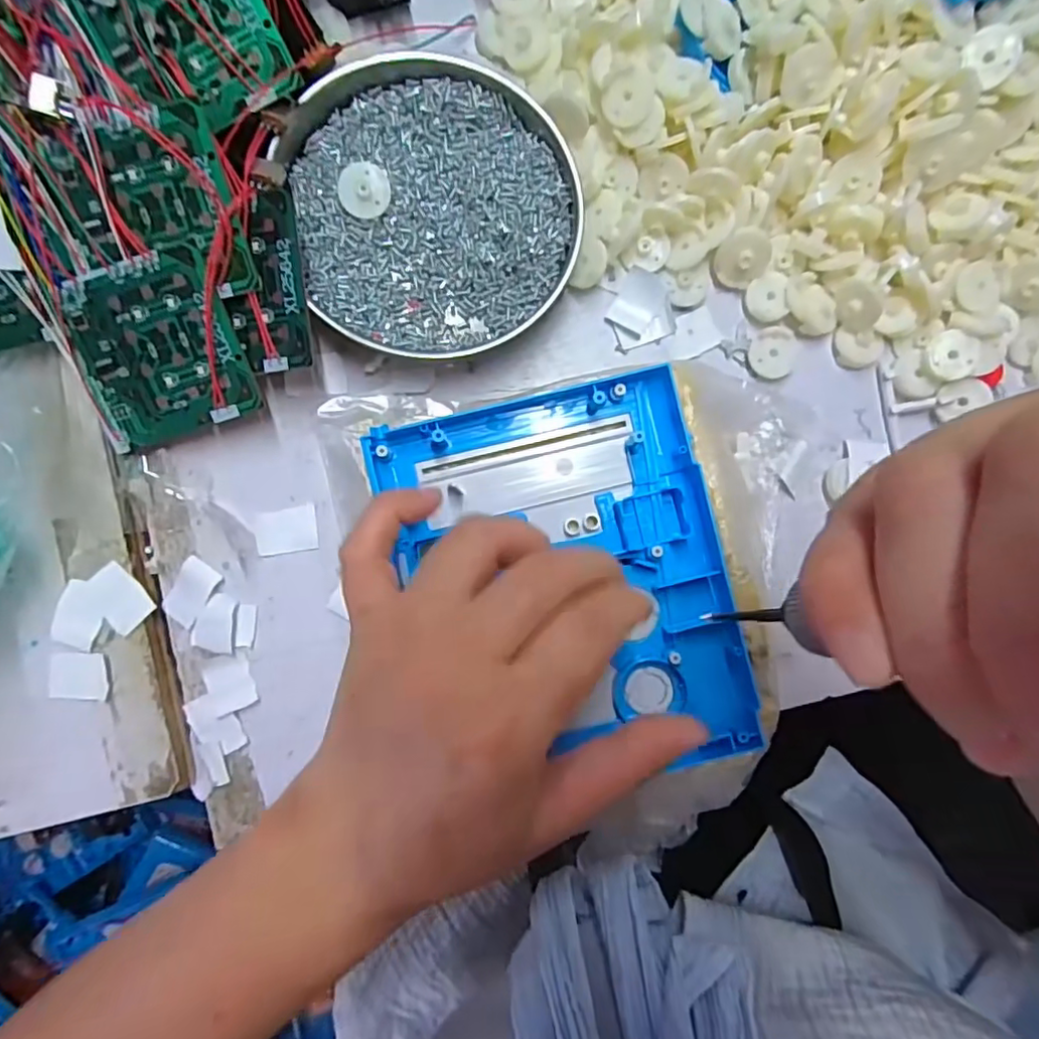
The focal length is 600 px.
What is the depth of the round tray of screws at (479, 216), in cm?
27.7
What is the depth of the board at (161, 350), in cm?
26.0
